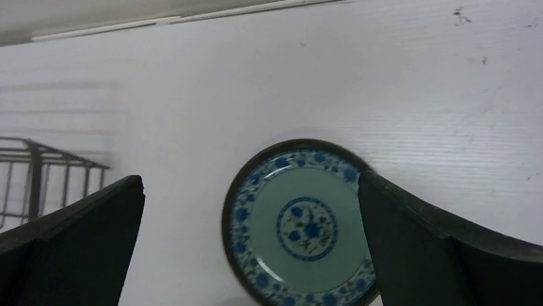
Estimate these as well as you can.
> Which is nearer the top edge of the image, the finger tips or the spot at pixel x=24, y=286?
The finger tips.
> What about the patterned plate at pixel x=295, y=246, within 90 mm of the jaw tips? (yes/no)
No.
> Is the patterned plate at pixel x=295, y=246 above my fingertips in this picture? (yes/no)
No.
